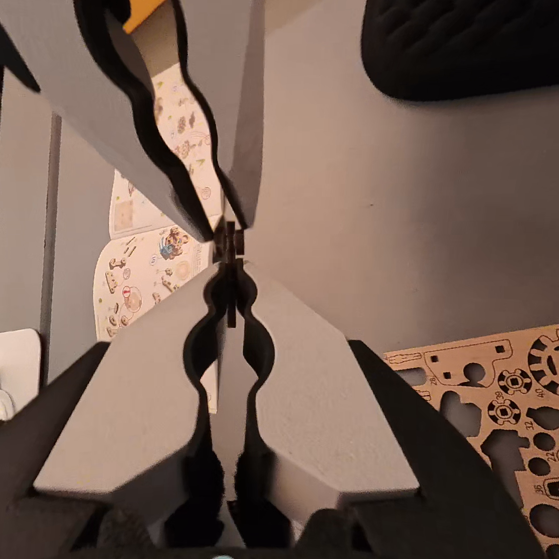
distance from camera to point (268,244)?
About 11.3 in.
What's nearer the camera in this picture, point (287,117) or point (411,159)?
Point (411,159).
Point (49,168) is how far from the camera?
About 18.6 in.
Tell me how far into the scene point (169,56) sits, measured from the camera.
About 14.9 in.
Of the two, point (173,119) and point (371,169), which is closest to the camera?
Point (371,169).
